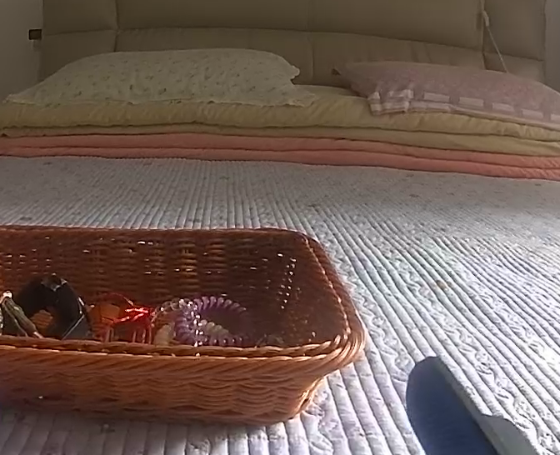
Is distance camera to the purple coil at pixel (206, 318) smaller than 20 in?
Yes.
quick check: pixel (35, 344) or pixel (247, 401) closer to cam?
Pixel (35, 344).
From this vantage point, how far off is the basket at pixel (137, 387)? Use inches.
9.7 in.
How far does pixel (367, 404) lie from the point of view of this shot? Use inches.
12.0 in.
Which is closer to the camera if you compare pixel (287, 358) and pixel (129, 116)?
Pixel (287, 358).
